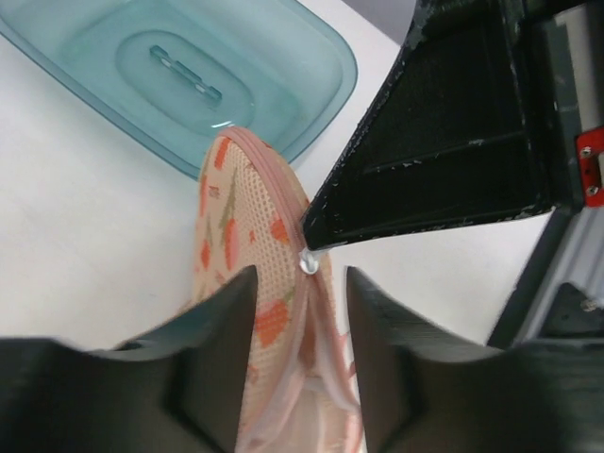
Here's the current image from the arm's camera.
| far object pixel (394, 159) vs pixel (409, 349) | pixel (394, 159) |
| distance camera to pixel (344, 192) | 0.13 metres |
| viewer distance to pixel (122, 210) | 0.37 metres |
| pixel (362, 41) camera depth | 0.54 metres |
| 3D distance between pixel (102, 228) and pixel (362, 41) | 0.43 metres |
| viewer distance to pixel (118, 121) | 0.34 metres |
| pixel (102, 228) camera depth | 0.36 metres |
